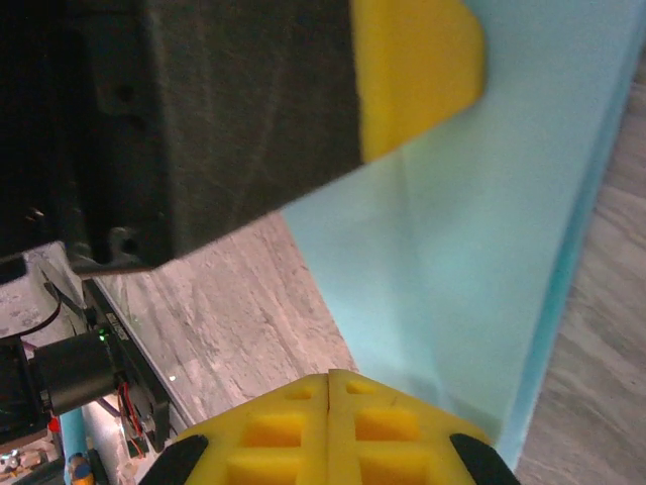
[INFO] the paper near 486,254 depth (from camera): 9 cm.
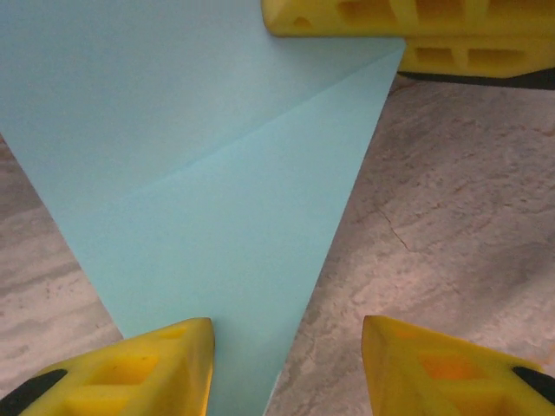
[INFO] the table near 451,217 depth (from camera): 12 cm.
